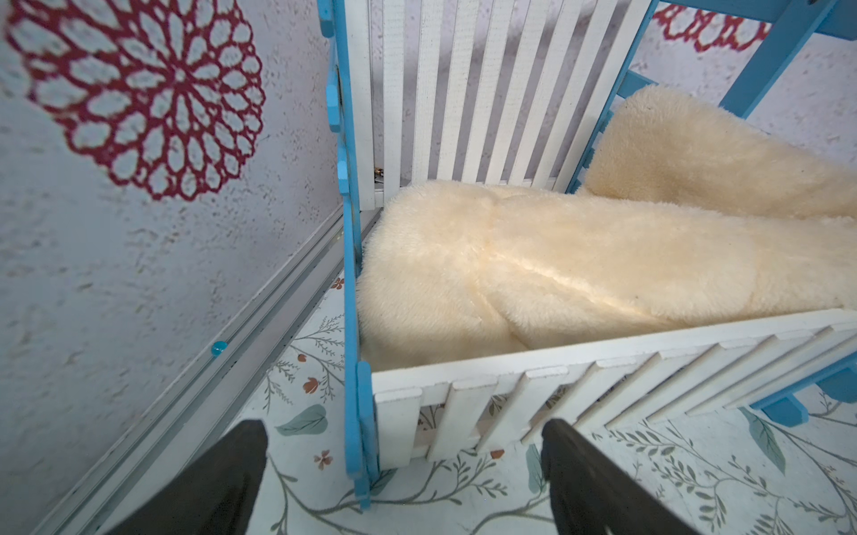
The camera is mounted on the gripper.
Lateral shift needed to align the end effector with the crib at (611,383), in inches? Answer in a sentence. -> The sideways correction needed to align the end effector with the crib at (611,383) is 3.8 in right.
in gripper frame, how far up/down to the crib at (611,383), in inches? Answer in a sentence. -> The up/down move of the end effector in its own frame that lines it up with the crib at (611,383) is 0.9 in down.
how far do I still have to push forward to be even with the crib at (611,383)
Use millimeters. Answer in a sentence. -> Moving straight along its axis, the tool tip reaches the level of the crib at (611,383) after 41 mm.
